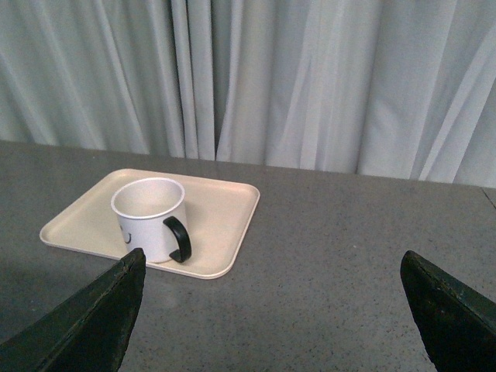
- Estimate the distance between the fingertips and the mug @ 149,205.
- approximately 385 mm
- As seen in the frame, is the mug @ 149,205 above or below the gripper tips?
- above
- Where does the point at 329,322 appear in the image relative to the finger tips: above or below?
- below
